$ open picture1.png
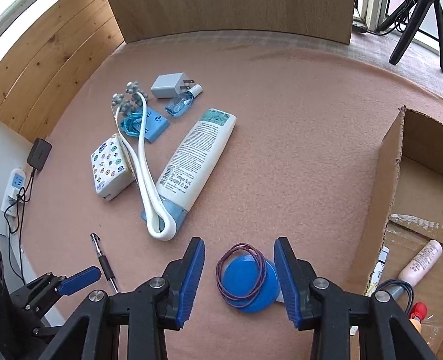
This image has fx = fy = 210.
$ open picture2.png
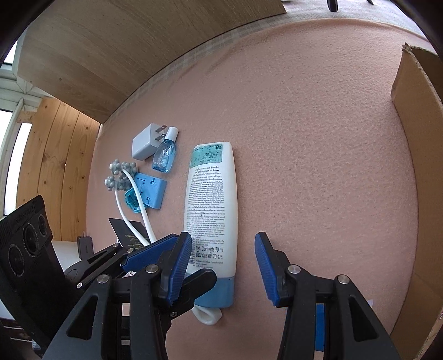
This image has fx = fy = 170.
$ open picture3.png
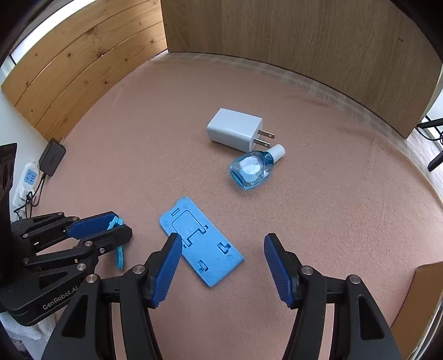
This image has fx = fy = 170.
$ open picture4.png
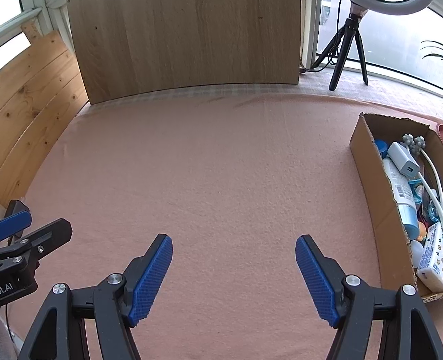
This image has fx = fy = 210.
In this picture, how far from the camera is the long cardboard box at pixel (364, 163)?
About 236 mm
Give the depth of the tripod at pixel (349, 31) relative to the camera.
About 308 mm
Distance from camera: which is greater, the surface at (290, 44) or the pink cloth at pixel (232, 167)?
The surface at (290, 44)
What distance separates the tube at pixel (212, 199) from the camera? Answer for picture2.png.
About 130 mm
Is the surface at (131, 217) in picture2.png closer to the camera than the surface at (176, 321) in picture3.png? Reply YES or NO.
NO
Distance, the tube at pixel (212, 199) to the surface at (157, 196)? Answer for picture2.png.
About 92 mm
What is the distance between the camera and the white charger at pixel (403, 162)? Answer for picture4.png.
About 193 mm
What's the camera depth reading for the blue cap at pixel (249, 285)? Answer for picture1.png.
About 152 mm
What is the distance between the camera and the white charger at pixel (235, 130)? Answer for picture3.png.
About 153 mm
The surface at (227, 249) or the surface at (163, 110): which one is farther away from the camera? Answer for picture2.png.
The surface at (163, 110)
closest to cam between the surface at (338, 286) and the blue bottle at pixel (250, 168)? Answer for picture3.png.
The surface at (338, 286)
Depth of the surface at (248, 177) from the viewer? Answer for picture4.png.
About 276 mm
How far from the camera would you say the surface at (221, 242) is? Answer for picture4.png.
About 228 mm
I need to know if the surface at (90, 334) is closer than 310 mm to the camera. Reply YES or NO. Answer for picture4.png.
YES
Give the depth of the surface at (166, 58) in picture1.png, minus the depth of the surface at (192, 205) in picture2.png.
208 mm
